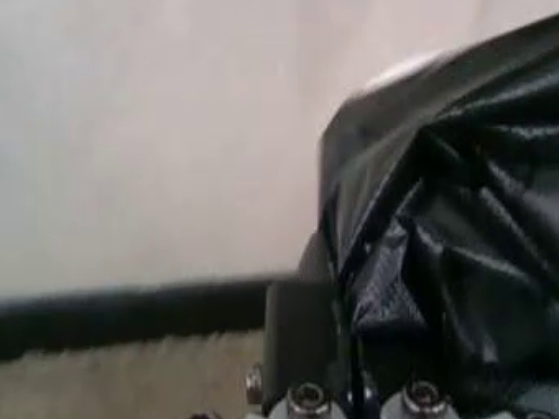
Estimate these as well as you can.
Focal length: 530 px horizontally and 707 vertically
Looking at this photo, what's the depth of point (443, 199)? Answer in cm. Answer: 11.8 cm from the camera.
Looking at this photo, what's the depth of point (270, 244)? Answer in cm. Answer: 49.9 cm from the camera.
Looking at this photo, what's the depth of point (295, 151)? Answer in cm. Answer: 46.3 cm from the camera.
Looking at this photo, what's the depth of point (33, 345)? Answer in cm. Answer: 47.5 cm from the camera.
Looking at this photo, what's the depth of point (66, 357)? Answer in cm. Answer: 48.3 cm from the camera.
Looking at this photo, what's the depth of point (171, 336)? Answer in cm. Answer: 50.8 cm from the camera.
